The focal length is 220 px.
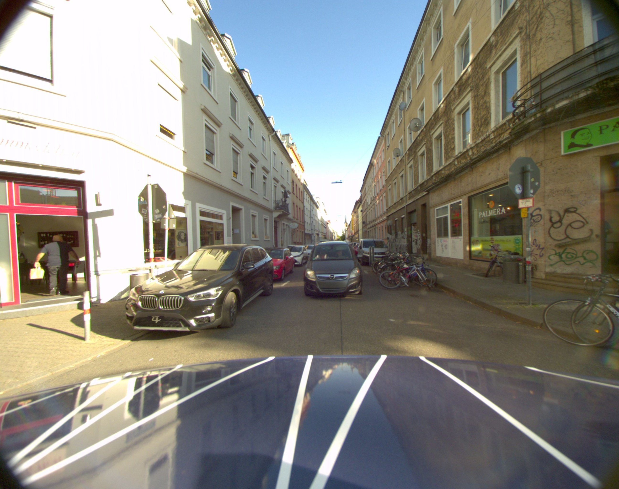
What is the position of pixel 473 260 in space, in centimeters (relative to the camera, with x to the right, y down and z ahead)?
(702, 58, 939)

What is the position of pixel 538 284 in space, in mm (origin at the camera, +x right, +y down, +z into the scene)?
(6477, 1053, 6174)

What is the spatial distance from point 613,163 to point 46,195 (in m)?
14.9

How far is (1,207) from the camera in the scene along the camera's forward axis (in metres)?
4.96

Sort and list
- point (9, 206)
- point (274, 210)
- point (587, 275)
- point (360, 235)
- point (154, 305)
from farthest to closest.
1. point (360, 235)
2. point (274, 210)
3. point (587, 275)
4. point (9, 206)
5. point (154, 305)

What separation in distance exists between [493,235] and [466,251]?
10.2ft

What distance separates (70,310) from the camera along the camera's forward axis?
5235 mm

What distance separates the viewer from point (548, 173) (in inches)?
228

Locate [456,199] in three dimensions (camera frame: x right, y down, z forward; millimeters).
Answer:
(6924, -2255, 10315)

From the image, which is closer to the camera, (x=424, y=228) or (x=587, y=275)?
(x=587, y=275)

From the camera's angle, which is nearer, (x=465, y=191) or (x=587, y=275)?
(x=587, y=275)

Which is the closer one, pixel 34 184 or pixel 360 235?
pixel 34 184

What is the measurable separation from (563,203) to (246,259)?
8.71m

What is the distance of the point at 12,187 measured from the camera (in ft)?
16.6

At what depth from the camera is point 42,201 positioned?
23.2 feet

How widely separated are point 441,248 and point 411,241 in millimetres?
6375

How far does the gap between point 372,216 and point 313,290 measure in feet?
114

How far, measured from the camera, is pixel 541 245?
606cm

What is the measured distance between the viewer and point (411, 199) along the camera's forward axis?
17.4 m

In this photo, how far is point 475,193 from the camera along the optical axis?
8.92 m

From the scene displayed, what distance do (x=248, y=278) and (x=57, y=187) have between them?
17.8 feet

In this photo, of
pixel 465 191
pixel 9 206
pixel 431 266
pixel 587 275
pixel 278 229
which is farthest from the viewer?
pixel 278 229

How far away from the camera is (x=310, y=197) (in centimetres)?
4609
